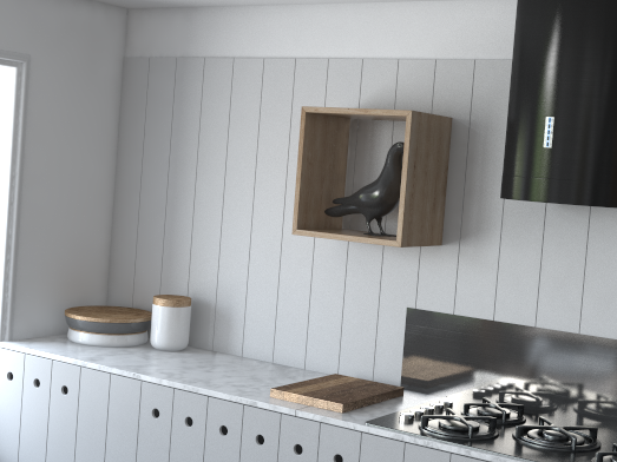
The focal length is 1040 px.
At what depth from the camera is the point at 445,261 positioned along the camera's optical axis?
12.0 feet

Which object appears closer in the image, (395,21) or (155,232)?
(395,21)

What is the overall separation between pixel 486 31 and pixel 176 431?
5.74ft

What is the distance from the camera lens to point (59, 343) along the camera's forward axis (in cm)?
420

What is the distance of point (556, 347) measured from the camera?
3.43 m

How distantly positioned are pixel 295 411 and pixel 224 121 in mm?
1383

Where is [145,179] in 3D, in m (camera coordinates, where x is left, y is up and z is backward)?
(0.69, 0.22, -4.47)

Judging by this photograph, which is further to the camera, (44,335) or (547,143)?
(44,335)

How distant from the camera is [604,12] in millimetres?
2951

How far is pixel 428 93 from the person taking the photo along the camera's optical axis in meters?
3.70

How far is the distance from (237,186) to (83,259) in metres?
0.79

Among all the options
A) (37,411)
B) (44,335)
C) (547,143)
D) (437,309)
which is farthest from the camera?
(44,335)

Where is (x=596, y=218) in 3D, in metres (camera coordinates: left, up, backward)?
(-0.93, 0.04, -3.35)

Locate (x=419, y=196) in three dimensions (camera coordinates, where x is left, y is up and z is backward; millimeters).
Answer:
(-374, 118, -3501)

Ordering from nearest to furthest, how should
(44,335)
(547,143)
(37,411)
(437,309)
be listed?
(547,143) → (437,309) → (37,411) → (44,335)

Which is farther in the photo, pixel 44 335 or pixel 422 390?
pixel 44 335

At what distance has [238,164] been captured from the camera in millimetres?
4185

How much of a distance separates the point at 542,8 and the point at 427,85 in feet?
2.41

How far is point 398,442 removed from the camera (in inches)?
123

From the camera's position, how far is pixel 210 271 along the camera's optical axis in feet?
14.0

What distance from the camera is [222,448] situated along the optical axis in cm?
351

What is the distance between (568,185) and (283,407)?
115 cm

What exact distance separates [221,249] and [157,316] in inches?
14.5
